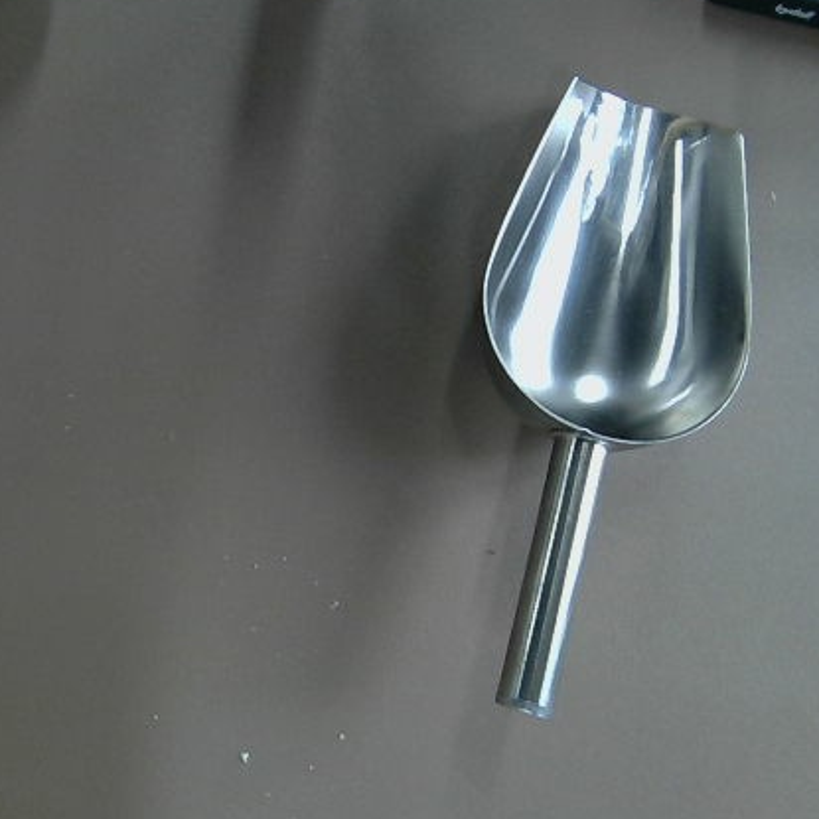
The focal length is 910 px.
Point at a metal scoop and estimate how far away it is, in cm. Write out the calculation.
Pixel: (618, 306)
Opposite edges: (510, 398), (733, 398)
Apparent span = 733 - 510 = 223 px
Physical span: about 7.8 cm
Distance = focal length * physical span / apparent span = 910 * 7.8 / 223 = 31.8 cm
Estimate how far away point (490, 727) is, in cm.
34.8
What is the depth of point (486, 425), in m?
0.353
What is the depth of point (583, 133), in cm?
34.1
